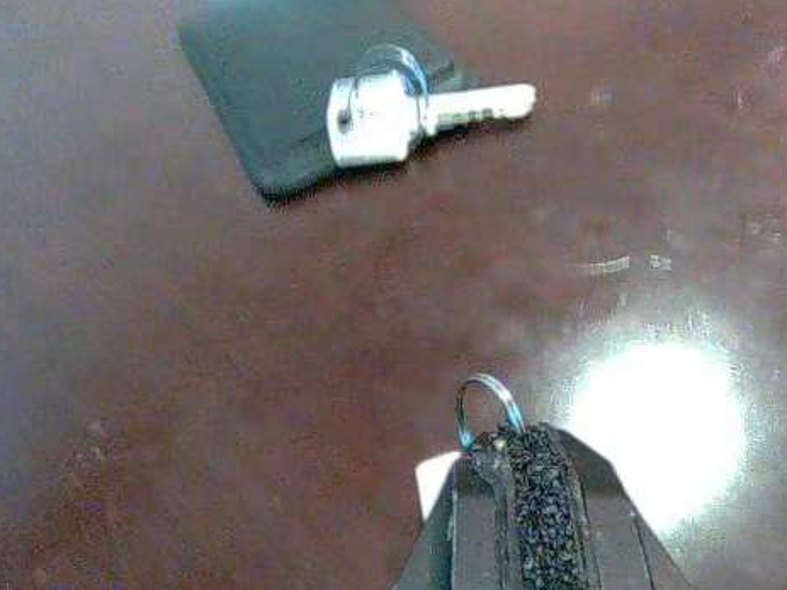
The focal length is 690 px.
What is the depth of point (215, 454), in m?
0.143
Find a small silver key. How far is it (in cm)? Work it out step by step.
Location: (376, 118)
Edge pixels: (326, 127), (534, 92)
Span in pixels = sqrt((534 - 326)**2 + (127 - 92)**2) = 211 px
True span ~ 5.7 cm
Distance from the camera = focal length * true span / span in pixels = 690 * 5.7 / 211 = 18.6 cm
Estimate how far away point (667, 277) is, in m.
0.150
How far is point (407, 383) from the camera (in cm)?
14.4
